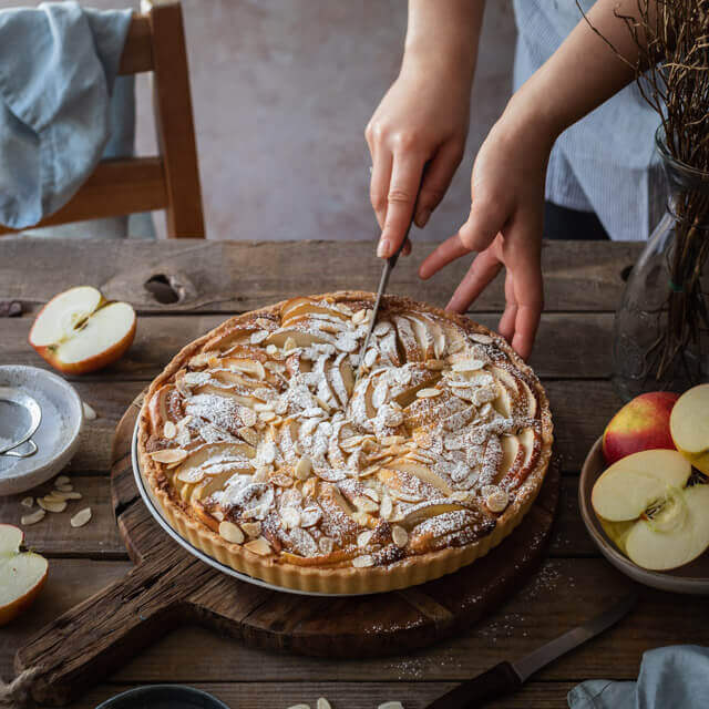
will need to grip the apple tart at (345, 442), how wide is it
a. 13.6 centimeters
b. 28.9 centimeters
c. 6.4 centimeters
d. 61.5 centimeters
b
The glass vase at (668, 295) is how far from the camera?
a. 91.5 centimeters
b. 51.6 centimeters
a
